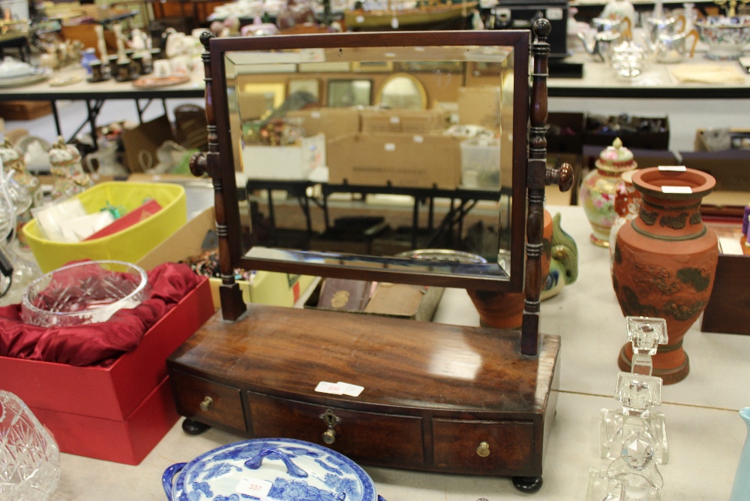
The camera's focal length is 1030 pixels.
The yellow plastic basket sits 1.85 m from the camera.
